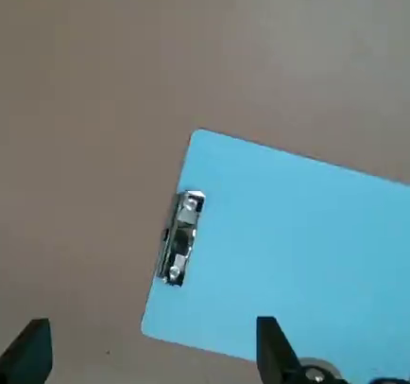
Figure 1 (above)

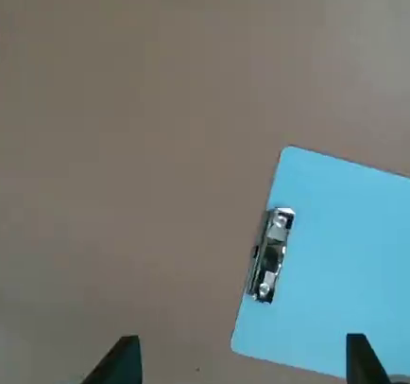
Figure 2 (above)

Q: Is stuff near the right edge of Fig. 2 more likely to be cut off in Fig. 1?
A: no
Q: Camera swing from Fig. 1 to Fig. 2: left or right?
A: left
